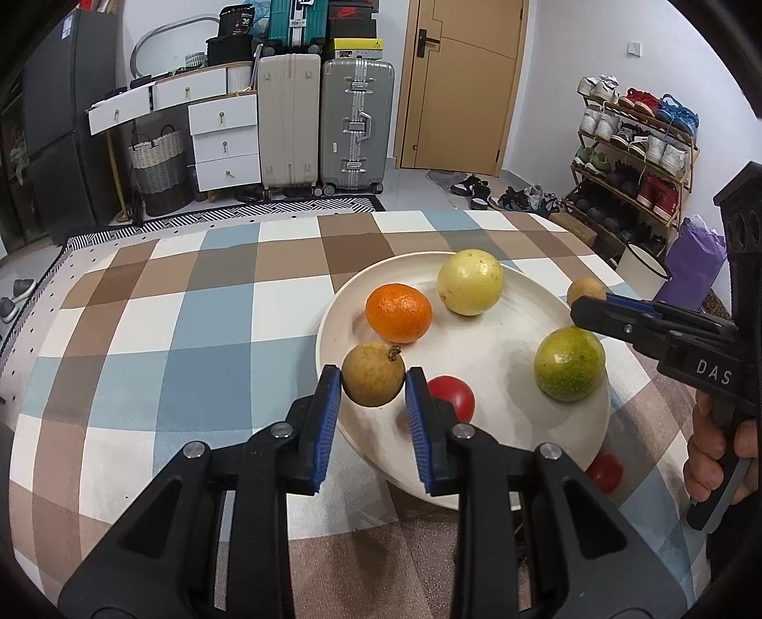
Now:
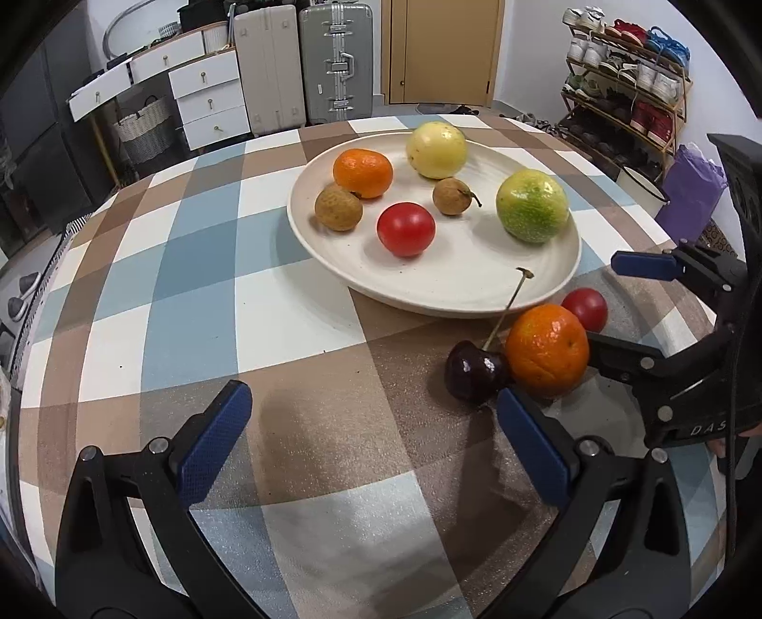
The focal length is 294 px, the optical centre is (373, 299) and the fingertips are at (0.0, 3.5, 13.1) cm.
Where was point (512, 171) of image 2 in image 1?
[545, 305]
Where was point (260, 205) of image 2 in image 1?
[277, 328]
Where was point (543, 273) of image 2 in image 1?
[571, 437]
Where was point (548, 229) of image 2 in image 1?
[583, 393]
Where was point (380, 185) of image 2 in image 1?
[417, 333]
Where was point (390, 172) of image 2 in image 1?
[428, 317]
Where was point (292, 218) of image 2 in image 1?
[319, 367]
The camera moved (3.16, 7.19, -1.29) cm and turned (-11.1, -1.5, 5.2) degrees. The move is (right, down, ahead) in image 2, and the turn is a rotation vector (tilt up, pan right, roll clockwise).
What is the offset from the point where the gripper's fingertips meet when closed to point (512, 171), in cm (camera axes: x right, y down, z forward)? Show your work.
In image 1: (545, 305)
Lens distortion: too large to triangulate
Depth ~ 25.5 cm
Right of the camera ~ 14.2 cm
Down from the camera ~ -13.0 cm
Offset = (right, down, depth) - fingertips = (14.2, -13.0, 25.5) - (0.0, 3.5, 13.1) = (14.2, -16.5, 12.4) cm
Would the fingertips close on that exact spot? no
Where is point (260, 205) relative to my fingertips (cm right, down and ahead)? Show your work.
In image 1: (277, 328)
Lens distortion: too large to triangulate
Depth ~ 24.9 cm
Right of the camera ~ -10.5 cm
Down from the camera ~ -8.7 cm
Offset = (right, down, depth) - fingertips = (-10.5, -8.7, 24.9) - (0.0, 3.5, 13.1) = (-10.5, -12.2, 11.8) cm
Would the fingertips close on that exact spot? no
